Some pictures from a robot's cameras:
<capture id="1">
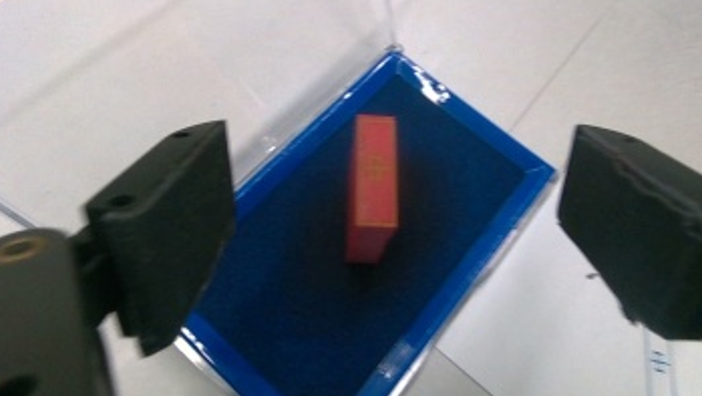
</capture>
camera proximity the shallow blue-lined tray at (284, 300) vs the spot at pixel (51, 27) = the shallow blue-lined tray at (284, 300)
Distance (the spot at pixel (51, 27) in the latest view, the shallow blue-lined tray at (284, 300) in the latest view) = 160 mm
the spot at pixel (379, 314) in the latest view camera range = 143 mm
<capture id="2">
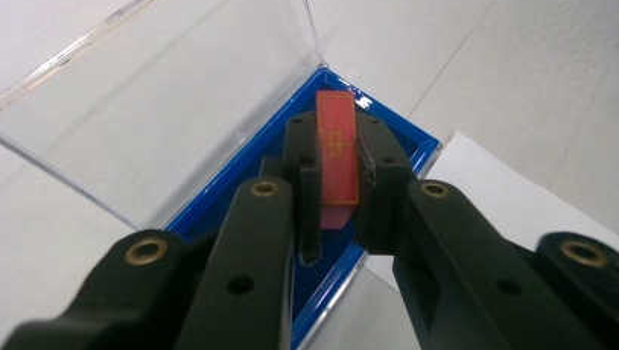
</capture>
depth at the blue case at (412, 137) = 185 mm
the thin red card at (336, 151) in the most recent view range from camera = 101 mm
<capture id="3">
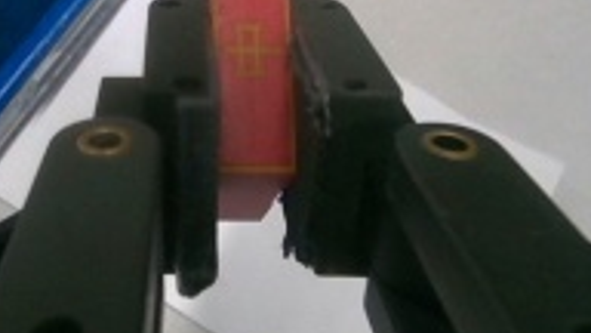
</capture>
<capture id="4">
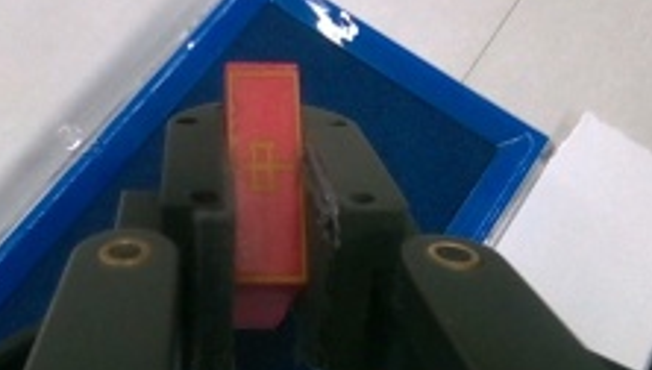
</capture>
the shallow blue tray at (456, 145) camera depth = 156 mm
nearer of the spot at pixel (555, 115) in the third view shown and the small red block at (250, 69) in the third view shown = the small red block at (250, 69) in the third view shown
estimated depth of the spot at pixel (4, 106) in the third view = 172 mm
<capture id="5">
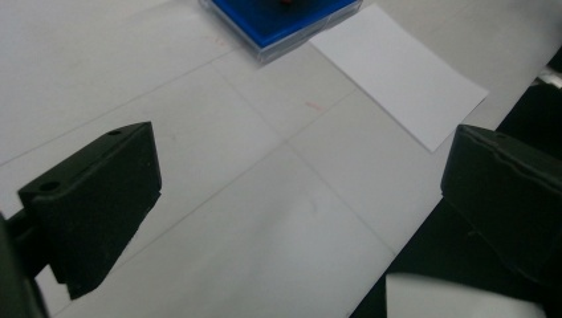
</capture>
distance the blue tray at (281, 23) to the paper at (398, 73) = 116 mm
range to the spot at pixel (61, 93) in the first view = 181 mm
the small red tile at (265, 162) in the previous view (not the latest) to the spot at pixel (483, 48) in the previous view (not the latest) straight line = 102 mm
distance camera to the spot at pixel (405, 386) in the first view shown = 149 mm
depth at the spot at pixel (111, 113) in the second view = 194 mm
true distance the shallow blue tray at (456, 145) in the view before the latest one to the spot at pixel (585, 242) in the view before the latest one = 42 mm
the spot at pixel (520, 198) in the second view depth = 190 mm
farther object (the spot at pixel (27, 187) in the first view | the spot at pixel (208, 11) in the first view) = the spot at pixel (208, 11) in the first view
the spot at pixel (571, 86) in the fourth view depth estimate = 185 mm
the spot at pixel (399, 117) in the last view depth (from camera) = 240 mm
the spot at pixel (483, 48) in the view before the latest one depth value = 185 mm
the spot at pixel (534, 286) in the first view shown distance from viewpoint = 164 mm
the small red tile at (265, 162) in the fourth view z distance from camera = 102 mm
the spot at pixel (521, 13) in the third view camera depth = 251 mm
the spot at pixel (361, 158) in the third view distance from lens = 88 mm
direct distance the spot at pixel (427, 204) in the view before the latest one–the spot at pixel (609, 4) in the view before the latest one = 92 mm
